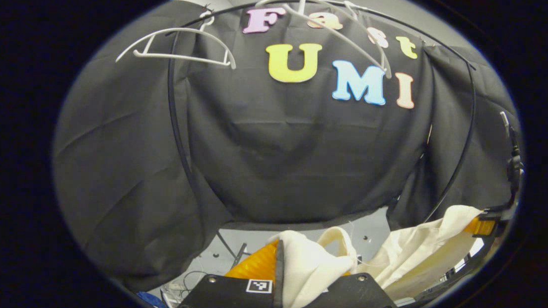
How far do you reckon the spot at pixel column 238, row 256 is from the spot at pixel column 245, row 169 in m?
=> 0.734 m
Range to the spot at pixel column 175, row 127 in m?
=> 0.426 m
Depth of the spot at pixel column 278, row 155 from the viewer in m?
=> 0.957 m
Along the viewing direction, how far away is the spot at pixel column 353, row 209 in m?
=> 1.137 m
